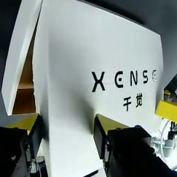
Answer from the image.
Prompt: So how far away from us is the lid located at (88, 57) in this picture, in cm? Just the number.
Response: 12.0

Prompt: So how far away from us is pixel (84, 164) in this picture, in cm? Just the number.
Response: 14.1

Prompt: If I'm looking through this camera, how far away is pixel (21, 137), in cm? Just the number.
Response: 7.9

Prompt: How far into the scene is pixel (102, 58), counting from the camera, in cm? Just the number.
Response: 13.1

Prompt: Please estimate how far pixel (35, 76) lies from pixel (46, 63). Measure in cm. Just the number.
Response: 2.1

Prompt: Find the depth of pixel (35, 76). Measure in cm. Just the number.
Response: 11.5

Prompt: What's the camera depth reading for pixel (46, 63), in cm? Just the number.
Response: 10.0

Prompt: Please estimate how far the lid located at (88, 57) lies from pixel (102, 58). Measure in cm. Just the number.
Response: 1.6

